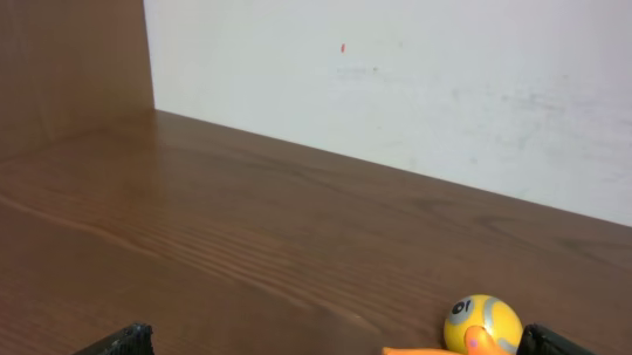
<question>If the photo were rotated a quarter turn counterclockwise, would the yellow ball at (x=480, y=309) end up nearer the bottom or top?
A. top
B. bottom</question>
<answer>A.</answer>
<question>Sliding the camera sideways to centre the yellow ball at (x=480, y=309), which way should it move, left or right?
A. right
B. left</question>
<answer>A.</answer>
